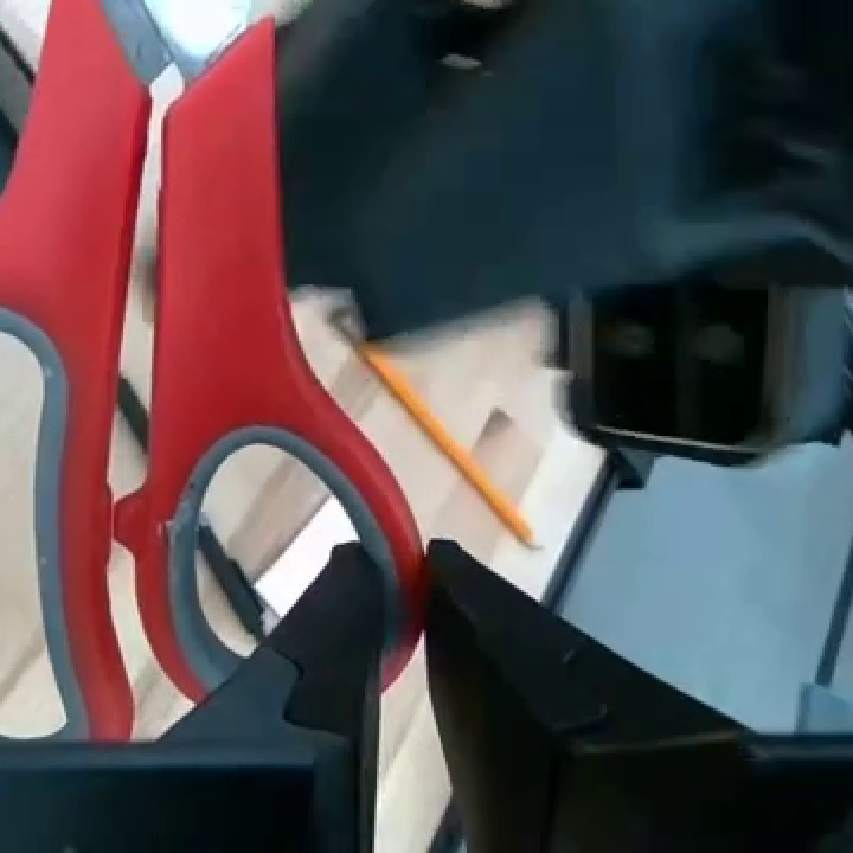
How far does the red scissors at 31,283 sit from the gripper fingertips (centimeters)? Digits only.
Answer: 6.0
